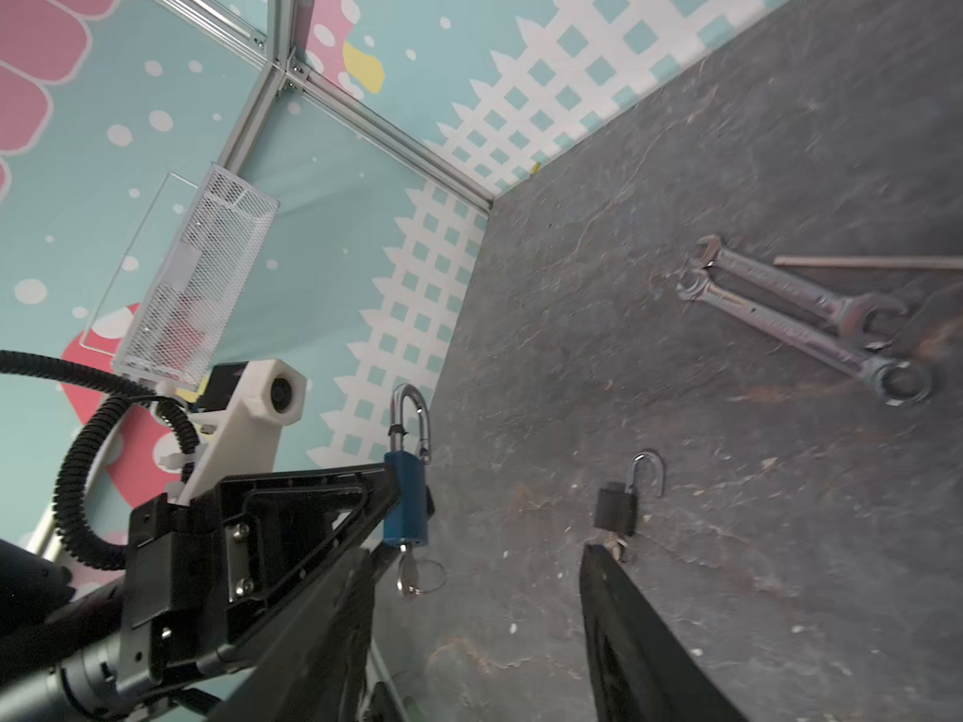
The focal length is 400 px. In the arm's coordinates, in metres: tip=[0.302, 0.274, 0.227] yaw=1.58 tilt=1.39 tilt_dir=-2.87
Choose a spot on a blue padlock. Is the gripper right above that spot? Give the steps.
Blue padlock: pixel (405, 524)
Spot straight below the gripper: (863, 665)
Error right in the picture ≈ -0.077 m
Error up in the picture ≈ 0.042 m
Picture right, in the arm's axes = (cos(yaw), sin(yaw)) = (cos(1.58), sin(1.58)) = (-0.009, 1.000)
Picture up, in the arm's axes = (-sin(yaw), cos(yaw)) = (-1.000, -0.009)
Move = error right × picture right + error up × picture up = -0.077 × (-0.009, 1.000) + 0.042 × (-1.000, -0.009) = (-0.041, -0.077) m
Target = tip + move = (0.302, 0.274) + (-0.041, -0.077) = (0.261, 0.197) m
Distance to move = √((-0.041)² + (-0.077)²) = 0.087 m
Lined up (within 0.02 m)? 0.087 ≥ 0.02, so no
